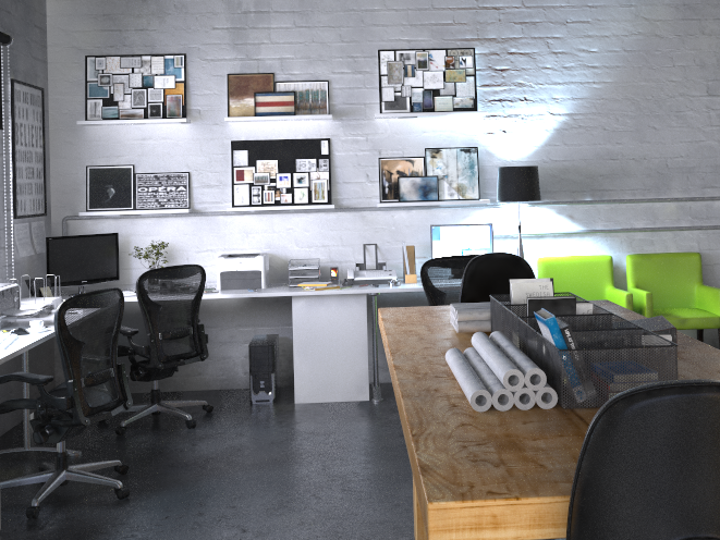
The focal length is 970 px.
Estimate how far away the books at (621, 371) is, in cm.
264.5
